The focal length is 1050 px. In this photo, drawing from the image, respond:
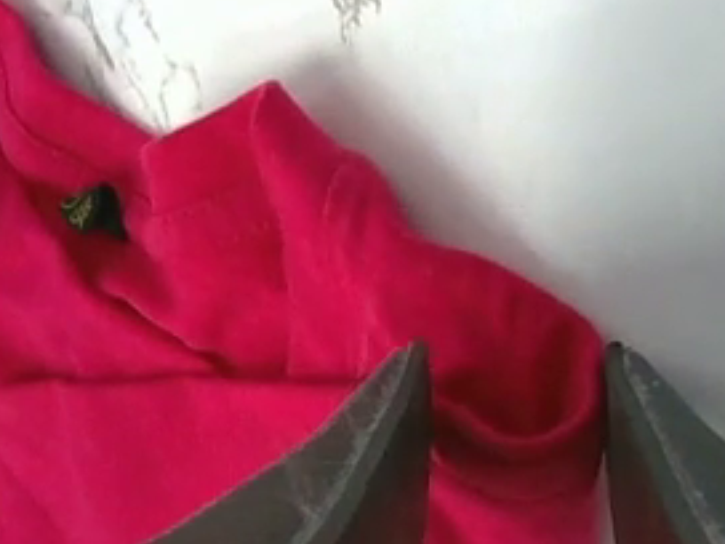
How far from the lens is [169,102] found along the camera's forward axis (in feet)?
0.740

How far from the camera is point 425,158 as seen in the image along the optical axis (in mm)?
173

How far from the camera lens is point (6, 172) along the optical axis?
25.4 cm

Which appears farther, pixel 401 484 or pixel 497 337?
pixel 497 337

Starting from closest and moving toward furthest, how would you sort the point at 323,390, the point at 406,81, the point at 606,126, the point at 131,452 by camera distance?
the point at 606,126 < the point at 406,81 < the point at 323,390 < the point at 131,452

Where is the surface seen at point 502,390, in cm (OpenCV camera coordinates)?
(2.1, 1.8, 15.5)

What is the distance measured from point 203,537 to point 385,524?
0.027 m

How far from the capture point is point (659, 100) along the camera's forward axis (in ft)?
0.454

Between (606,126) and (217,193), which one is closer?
(606,126)

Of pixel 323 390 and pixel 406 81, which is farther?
pixel 323 390

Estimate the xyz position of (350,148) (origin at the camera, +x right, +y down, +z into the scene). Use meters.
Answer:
(-0.002, -0.022, 0.186)

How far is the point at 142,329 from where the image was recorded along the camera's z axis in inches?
8.76

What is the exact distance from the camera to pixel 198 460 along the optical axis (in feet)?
0.724

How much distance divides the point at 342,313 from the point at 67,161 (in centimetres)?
9.1

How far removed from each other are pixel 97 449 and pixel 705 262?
0.473ft

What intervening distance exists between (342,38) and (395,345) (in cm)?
5.6

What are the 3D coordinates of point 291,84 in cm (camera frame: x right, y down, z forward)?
(-1.2, -3.5, 19.5)

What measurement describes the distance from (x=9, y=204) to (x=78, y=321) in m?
0.037

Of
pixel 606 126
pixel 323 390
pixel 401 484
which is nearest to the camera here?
pixel 401 484

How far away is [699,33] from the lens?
5.20 inches

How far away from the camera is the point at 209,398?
21.5 centimetres

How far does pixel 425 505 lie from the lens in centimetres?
14.6

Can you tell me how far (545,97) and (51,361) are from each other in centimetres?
13.6
